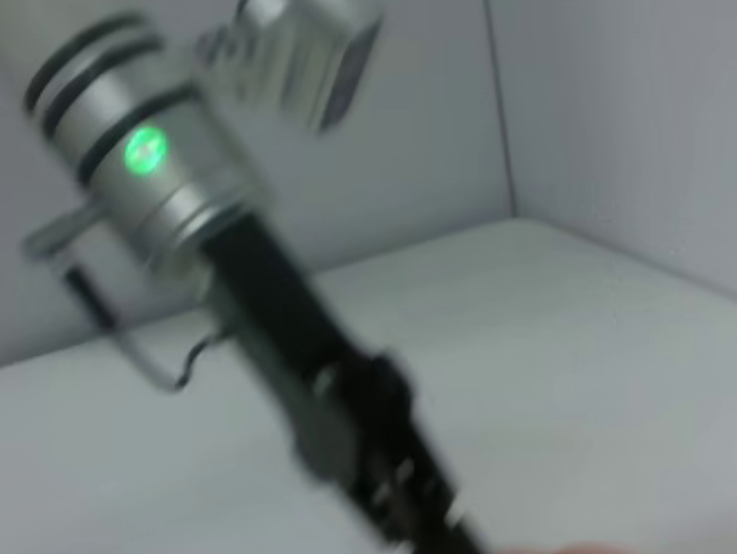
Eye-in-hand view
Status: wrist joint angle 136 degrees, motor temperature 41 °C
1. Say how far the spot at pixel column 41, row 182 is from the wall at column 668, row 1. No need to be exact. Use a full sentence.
A straight line from the spot at pixel column 41, row 182 to the wall at column 668, row 1 would be 41 centimetres long.
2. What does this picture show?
It shows a blurry view of a silver and black robot arm over a white surface with pale walls behind it.
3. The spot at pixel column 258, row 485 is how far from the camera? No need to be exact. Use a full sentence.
The spot at pixel column 258, row 485 sits 68 centimetres from the camera.
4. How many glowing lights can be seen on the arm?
There is one glowing light.
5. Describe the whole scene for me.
A silver and black robot arm with a glowing green light reaches diagonally down across the view. Behind it are plain pale walls meeting in a corner above a white surface. The picture is rather blurry, and a bit of something pinkish-orange shows at the bottom edge.
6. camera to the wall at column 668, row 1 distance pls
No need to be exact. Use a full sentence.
In this image, the depth of the wall at column 668, row 1 is roughly 78 centimetres.
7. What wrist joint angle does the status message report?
136 degrees
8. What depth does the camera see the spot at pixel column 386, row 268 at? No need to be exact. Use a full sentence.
Measured from the camera, the spot at pixel column 386, row 268 is 96 centimetres away.
